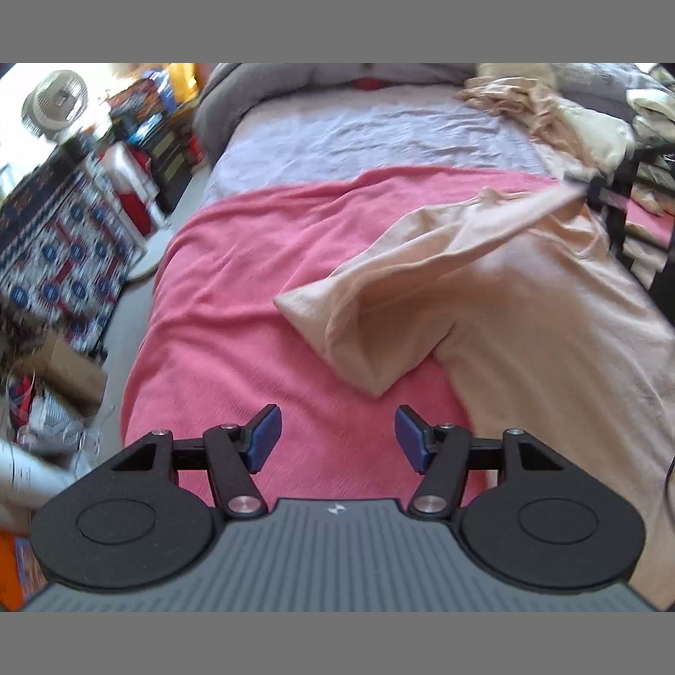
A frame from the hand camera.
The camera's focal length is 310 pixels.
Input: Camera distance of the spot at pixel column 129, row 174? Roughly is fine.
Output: 98 cm
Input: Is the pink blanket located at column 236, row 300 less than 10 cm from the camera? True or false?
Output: false
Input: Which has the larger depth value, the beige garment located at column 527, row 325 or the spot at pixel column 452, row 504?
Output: the beige garment located at column 527, row 325
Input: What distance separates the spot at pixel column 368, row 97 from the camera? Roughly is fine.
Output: 56 cm
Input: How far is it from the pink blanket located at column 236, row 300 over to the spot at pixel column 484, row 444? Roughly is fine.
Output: 22 cm
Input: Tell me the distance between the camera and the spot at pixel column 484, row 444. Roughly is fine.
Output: 9 cm
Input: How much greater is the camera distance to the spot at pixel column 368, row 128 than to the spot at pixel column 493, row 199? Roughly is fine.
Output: 16 cm
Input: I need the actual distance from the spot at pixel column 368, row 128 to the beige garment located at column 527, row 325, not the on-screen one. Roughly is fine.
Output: 44 cm
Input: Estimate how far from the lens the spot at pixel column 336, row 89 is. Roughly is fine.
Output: 61 cm
